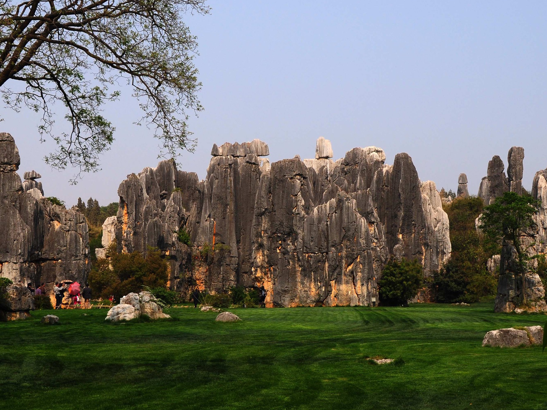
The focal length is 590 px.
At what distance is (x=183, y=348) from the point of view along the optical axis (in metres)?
17.7

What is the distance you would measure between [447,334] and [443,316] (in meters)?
13.5

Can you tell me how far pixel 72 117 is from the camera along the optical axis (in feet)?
60.2

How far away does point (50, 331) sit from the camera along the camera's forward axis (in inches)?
860

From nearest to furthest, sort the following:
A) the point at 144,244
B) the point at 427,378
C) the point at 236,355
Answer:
the point at 427,378, the point at 236,355, the point at 144,244

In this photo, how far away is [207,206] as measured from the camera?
241 ft

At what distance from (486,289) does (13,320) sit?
5496cm

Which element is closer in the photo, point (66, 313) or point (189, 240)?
point (66, 313)

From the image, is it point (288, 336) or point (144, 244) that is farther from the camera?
point (144, 244)

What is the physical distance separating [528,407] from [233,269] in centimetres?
6039

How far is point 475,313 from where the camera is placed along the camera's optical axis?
130 feet

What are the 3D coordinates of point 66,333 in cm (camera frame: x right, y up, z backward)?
(-750, -467, -2122)

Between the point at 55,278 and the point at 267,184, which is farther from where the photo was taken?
the point at 267,184

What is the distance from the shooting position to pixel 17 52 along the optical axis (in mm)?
15579

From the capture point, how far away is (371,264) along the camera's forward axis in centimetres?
5925

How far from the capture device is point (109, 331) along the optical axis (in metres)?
22.2

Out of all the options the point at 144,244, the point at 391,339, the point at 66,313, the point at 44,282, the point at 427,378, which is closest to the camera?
the point at 427,378

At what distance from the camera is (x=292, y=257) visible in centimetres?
6392

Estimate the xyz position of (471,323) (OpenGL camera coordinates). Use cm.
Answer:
(990, -595, -2942)

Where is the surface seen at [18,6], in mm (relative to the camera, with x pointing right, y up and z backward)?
(-6968, 5412, -15991)

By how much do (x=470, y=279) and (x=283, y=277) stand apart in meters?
20.7

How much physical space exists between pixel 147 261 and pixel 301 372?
47.6 m

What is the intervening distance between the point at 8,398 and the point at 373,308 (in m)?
40.8
